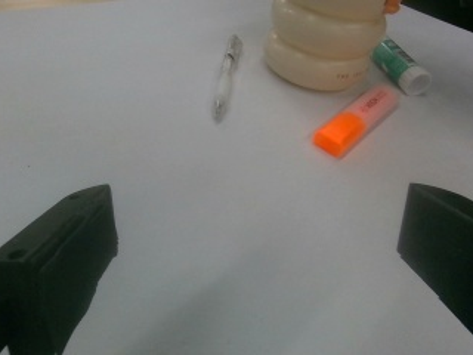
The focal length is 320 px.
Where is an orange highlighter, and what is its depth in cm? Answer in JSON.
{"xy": [340, 133], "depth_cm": 23.2}
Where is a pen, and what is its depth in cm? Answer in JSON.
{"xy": [234, 48], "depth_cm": 32.9}
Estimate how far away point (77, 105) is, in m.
0.234
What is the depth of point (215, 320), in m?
0.141
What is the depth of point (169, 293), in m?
0.147
